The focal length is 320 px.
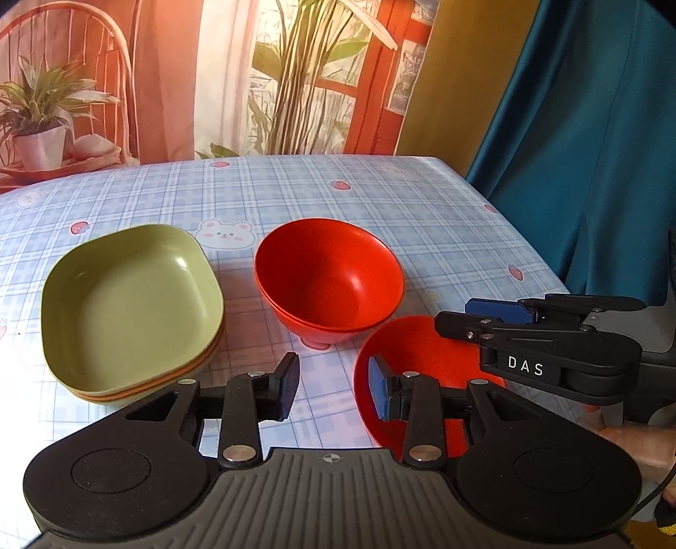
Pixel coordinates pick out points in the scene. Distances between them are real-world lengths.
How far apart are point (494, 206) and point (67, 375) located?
65.2 cm

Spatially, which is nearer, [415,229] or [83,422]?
[83,422]

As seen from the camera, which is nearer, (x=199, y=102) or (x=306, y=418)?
(x=306, y=418)

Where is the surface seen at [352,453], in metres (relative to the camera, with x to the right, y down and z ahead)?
(0.004, 0.035, 0.060)

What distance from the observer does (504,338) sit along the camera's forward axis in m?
0.147

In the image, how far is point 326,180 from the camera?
0.419 m

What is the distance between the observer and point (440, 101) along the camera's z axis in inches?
20.91

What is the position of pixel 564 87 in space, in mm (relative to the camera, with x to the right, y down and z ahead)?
(377, -321, 333)

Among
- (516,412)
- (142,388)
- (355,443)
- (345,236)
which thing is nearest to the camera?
(516,412)

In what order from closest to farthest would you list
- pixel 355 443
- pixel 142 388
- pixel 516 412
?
pixel 516 412 → pixel 142 388 → pixel 355 443

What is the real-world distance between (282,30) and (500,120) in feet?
1.612

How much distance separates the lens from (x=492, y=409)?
0.072 metres

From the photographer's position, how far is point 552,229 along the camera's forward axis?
1.300 feet

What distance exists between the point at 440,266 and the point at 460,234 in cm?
8.6

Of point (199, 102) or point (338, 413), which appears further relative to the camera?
point (199, 102)

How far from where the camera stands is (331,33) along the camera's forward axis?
1.249 feet

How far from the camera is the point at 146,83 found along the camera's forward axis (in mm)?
361

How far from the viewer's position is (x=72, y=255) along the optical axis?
19.0 cm

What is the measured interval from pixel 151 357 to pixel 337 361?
0.140m

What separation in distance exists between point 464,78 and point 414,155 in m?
0.214

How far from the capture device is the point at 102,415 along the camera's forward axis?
6.38 inches

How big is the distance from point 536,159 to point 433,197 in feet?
0.640

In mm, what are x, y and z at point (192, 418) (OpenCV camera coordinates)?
(-37, 36, 73)
